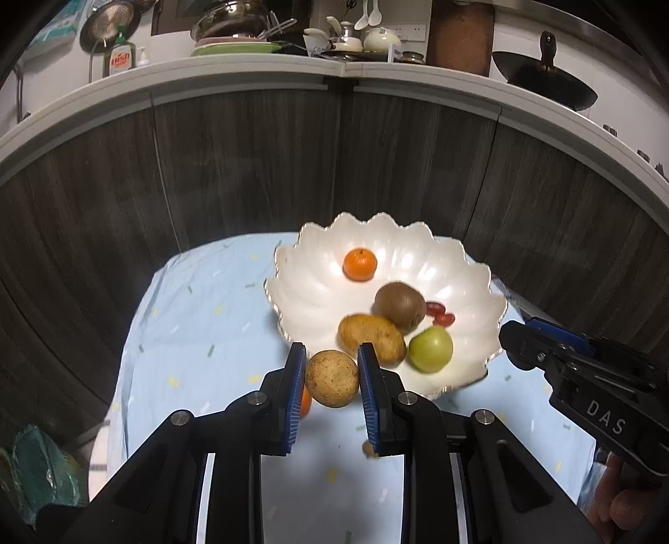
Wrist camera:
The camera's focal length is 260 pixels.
Of the spot at (x=431, y=168) and the spot at (x=337, y=499), which lies nearer to the camera? Tell me briefly.
the spot at (x=337, y=499)
Of the spot at (x=128, y=346) and the spot at (x=281, y=423), which lies nearer to the camera? Tell me briefly.
the spot at (x=281, y=423)
Of the spot at (x=149, y=206) and the spot at (x=269, y=106), which lies nearer to the camera? Tell me briefly.
the spot at (x=149, y=206)
